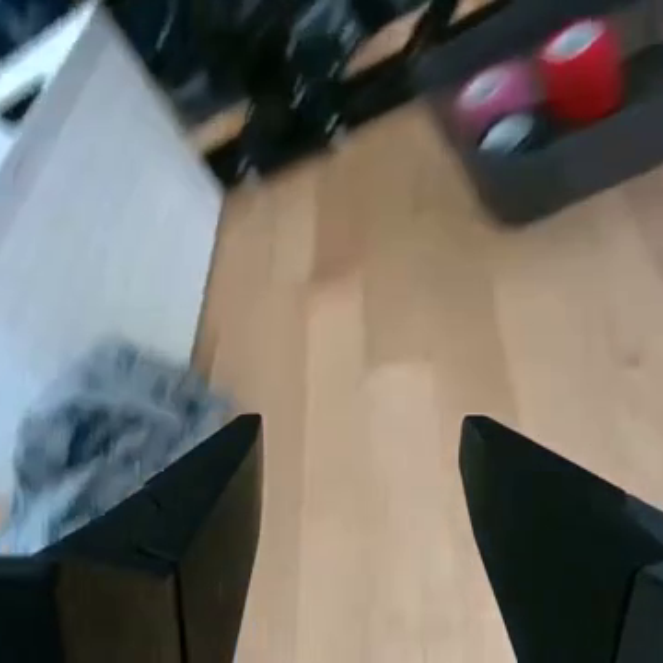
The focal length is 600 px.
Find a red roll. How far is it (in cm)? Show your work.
Position in the image: (581, 65)
Endpoints: (540, 70), (621, 70)
Span in pixels = 621 - 540 = 81 px
True span: about 5.7 cm
Distance from the camera = focal length * true span / span in pixels = 600 * 5.7 / 81 = 42.2 cm
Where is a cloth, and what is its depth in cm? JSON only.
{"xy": [131, 411], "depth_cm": 37.4}
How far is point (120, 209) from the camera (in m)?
0.494
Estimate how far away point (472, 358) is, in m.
0.389
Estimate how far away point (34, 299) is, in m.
0.379
